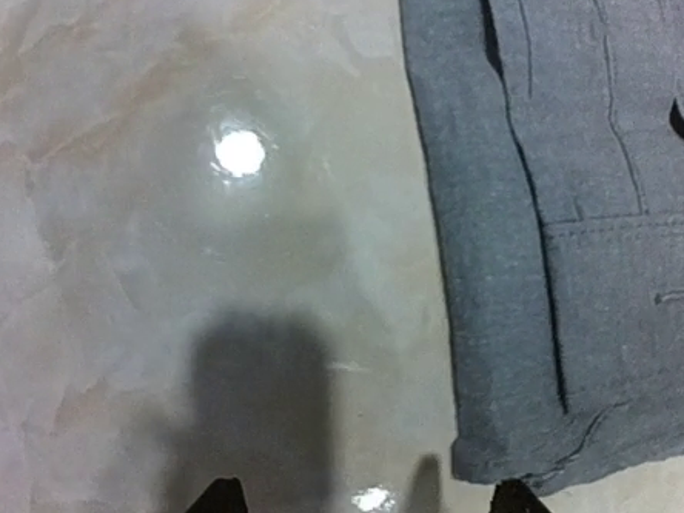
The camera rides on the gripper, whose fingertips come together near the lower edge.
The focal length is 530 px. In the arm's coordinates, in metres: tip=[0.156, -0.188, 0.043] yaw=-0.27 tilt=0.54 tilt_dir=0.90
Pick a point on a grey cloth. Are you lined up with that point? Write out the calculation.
Grey cloth: pixel (627, 79)
Going straight down, the gripper lands at: (332, 442)
Offset right in the image ≈ 0.089 m
Offset up in the image ≈ 0.105 m
Image right, in the arm's axes = (cos(yaw), sin(yaw)) = (cos(-0.27), sin(-0.27)) = (0.964, -0.267)
Image up, in the arm's axes = (-sin(yaw), cos(yaw)) = (0.267, 0.964)
Move = offset right × image right + offset up × image up = 0.089 × (0.964, -0.267) + 0.105 × (0.267, 0.964) = (0.114, 0.077) m
Target = tip + move = (0.156, -0.188) + (0.114, 0.077) = (0.270, -0.111) m
Length of the move = √(0.114² + 0.077²) = 0.138 m
Lined up (within 0.02 m)? 0.138 ≥ 0.02, so no
